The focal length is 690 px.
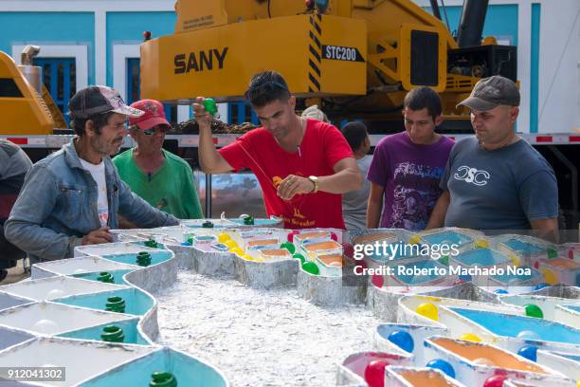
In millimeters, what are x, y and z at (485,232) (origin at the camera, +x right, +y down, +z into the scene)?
(806, 162, 2859)

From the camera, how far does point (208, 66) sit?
6.81 m

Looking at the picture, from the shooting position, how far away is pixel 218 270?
2.57 meters

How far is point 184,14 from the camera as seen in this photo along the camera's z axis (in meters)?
7.21

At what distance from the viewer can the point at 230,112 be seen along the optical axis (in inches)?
514

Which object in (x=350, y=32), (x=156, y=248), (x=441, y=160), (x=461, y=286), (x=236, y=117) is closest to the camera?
(x=461, y=286)

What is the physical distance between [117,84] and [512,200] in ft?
37.9

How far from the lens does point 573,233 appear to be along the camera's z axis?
10.9ft

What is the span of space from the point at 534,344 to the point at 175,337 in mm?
893

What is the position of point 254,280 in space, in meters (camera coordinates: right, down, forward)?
(-0.12, 0.30, 2.39)

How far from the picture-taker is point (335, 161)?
317 centimetres

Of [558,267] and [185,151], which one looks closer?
[558,267]

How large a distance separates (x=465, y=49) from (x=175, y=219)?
493cm

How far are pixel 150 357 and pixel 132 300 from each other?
1.86ft

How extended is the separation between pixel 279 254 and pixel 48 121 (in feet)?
19.1

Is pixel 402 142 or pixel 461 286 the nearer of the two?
pixel 461 286

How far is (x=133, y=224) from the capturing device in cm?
344

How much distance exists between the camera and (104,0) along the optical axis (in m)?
13.7

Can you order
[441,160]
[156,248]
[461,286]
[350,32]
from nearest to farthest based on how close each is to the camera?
[461,286], [156,248], [441,160], [350,32]

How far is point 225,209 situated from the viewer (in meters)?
6.73

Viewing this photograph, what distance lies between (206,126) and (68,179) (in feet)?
2.37

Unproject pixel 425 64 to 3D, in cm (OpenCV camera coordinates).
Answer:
(132, -125, 677)

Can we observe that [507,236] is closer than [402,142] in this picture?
Yes
